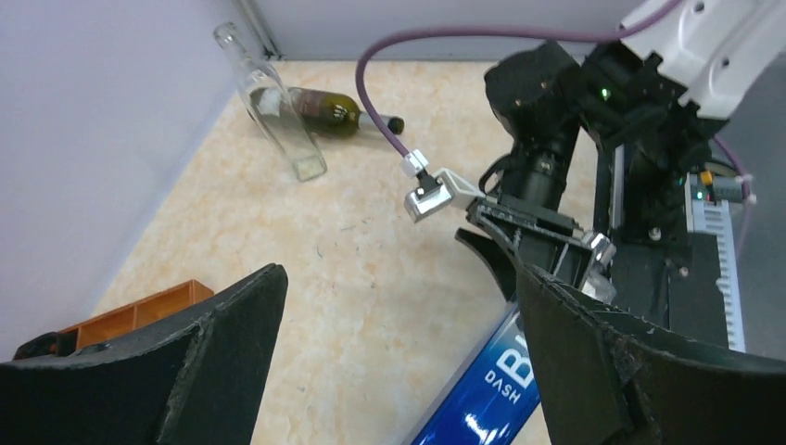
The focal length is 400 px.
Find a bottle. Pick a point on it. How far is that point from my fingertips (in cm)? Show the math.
Where the fingertips would meet: at (399, 274), depth ≈ 14.9 cm
Bottle: at (491, 389), depth ≈ 33.9 cm
Forward = object depth - fingertip depth = 33.9 - 14.9 = 19.0 cm
Right of the fingertips ≈ 7.8 cm
Down from the fingertips ≈ 12.3 cm
Total distance = sqrt(forward^2 + right^2 + down^2) = sqrt(19.0^2 + 7.8^2 + 12.3^2) = 23.9 cm
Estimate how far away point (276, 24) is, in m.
0.87
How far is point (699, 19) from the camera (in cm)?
29.9
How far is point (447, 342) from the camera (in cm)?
48.0
